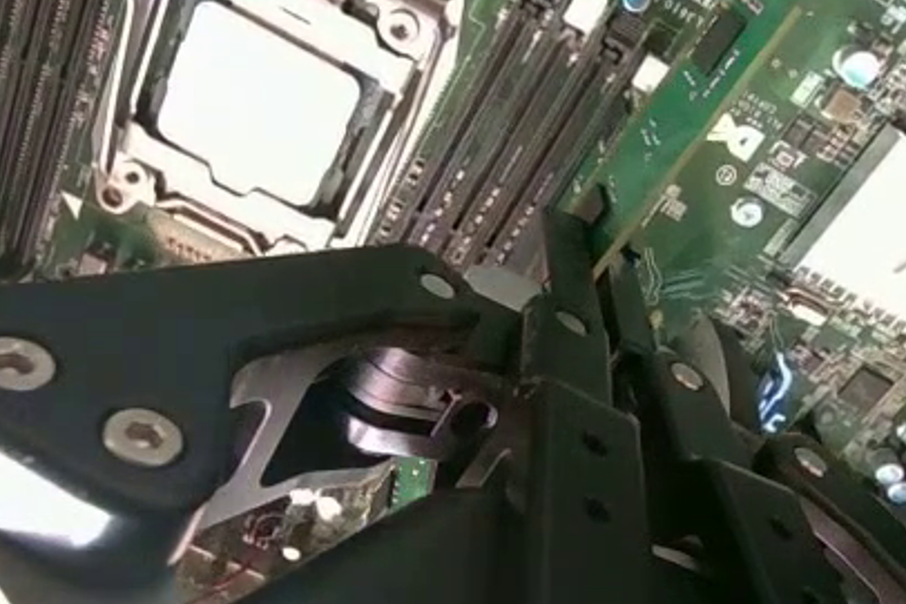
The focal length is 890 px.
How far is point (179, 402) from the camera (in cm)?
7.9
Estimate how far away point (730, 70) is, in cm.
15.0
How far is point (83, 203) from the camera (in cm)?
24.5
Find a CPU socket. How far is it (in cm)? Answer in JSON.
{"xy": [280, 79], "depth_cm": 21.4}
